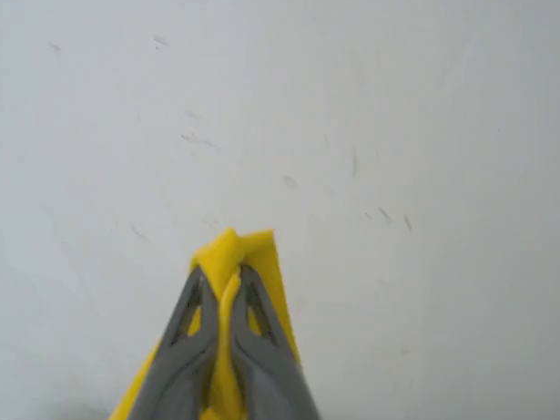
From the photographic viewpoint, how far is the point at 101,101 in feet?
1.490

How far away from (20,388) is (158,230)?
1.713ft

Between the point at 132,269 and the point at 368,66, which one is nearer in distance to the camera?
the point at 368,66

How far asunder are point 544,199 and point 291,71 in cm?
22.6

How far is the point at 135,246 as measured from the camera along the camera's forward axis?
1.722ft

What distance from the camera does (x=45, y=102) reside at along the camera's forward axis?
475 millimetres

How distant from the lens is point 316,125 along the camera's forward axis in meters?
0.403

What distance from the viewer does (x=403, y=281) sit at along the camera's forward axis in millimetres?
445

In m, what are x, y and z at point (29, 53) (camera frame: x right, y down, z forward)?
(-0.268, -0.168, 0.455)

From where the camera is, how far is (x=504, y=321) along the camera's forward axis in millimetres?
434

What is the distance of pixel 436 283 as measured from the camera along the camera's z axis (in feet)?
1.434

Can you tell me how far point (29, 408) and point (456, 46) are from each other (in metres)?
0.888

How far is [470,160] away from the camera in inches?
15.01

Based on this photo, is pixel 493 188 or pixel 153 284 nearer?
pixel 493 188

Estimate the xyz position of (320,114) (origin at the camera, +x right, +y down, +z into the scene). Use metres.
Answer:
(0.033, -0.082, 0.398)

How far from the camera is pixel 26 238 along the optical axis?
577mm

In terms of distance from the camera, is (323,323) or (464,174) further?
(323,323)

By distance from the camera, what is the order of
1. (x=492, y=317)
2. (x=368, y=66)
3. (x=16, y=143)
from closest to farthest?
1. (x=368, y=66)
2. (x=492, y=317)
3. (x=16, y=143)

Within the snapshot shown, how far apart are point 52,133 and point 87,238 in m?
0.136

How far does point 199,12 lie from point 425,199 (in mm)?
254

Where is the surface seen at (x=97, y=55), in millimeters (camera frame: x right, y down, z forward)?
(-182, -155, 433)

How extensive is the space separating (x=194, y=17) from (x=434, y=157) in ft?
0.780

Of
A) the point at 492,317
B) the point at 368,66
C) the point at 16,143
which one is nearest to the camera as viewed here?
the point at 368,66
